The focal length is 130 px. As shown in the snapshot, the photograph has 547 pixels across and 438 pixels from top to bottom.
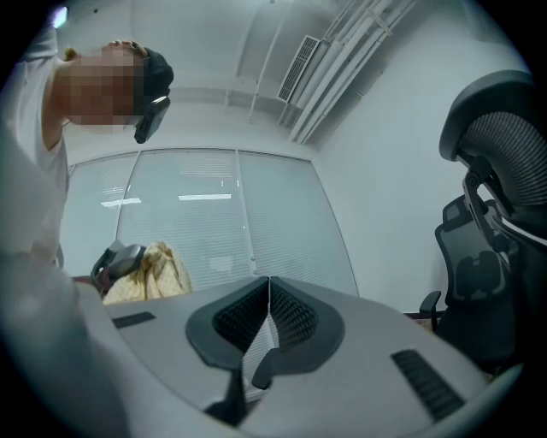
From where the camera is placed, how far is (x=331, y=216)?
4.949ft

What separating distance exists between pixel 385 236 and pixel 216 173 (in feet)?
6.059

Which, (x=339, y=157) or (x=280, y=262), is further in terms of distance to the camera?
(x=339, y=157)

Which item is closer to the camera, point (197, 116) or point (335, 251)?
point (335, 251)

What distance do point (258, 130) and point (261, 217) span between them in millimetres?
1422

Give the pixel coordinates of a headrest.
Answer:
(455,210)

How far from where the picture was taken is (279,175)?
1.467 meters

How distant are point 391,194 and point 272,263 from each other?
54.08 inches

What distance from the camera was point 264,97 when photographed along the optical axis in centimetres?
179.9

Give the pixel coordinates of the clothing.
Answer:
[155,274]

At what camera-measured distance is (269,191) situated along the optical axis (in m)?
1.322

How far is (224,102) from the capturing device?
172.3 cm

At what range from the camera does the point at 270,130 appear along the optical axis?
183.2cm

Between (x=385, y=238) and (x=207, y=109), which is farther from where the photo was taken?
(x=207, y=109)

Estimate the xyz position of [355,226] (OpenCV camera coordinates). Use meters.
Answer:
(0.992, 0.109, 1.395)

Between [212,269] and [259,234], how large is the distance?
1.523 ft

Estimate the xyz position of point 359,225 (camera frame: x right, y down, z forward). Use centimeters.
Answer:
(101.5, 9.7, 135.9)

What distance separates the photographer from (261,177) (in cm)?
136.2

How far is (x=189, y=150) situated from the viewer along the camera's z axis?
1183 mm
